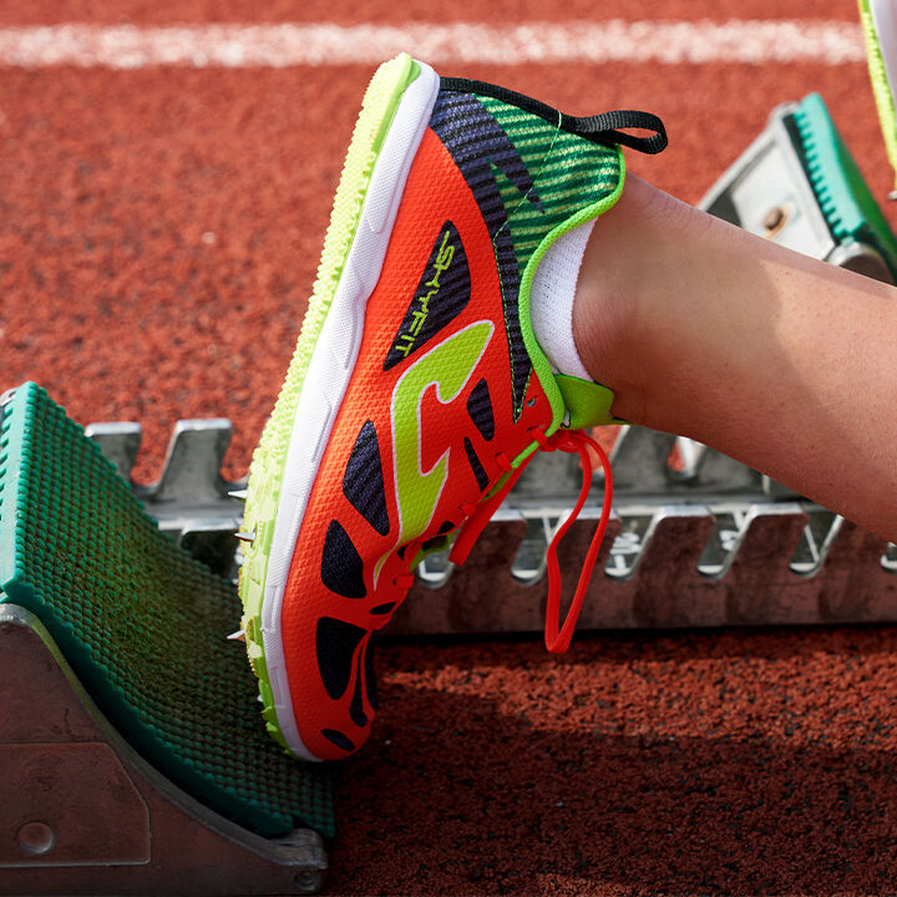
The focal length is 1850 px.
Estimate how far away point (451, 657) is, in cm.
82.2
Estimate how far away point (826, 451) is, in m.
0.659
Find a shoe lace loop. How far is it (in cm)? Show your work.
Pixel: (553, 567)
Edge pixels: (546, 647), (558, 430)
Apparent span = sqrt((558 - 546)**2 + (647 - 430)**2) = 217 px
Actual span ~ 8.6 cm
Depth = focal length * actual span / apparent span = 1850 * 8.6 / 217 = 73.3 cm
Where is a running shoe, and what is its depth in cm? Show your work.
Pixel: (415, 379)
Edge pixels: (290, 748), (515, 95)
Apparent span = sqrt((515 - 290)**2 + (748 - 95)**2) = 691 px
Actual span ~ 25.0 cm
Depth = focal length * actual span / apparent span = 1850 * 25.0 / 691 = 66.9 cm
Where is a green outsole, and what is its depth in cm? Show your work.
Pixel: (314, 323)
Edge pixels: (269, 731), (384, 64)
Apparent span = sqrt((384 - 269)**2 + (731 - 64)**2) = 677 px
Actual span ~ 24.6 cm
Depth = focal length * actual span / apparent span = 1850 * 24.6 / 677 = 67.2 cm
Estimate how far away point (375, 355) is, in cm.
66.5
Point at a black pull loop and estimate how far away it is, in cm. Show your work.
Pixel: (578, 125)
Edge pixels: (441, 80), (665, 142)
Apparent span = sqrt((665 - 441)**2 + (142 - 80)**2) = 232 px
Actual span ~ 8.5 cm
Depth = focal length * actual span / apparent span = 1850 * 8.5 / 232 = 67.8 cm
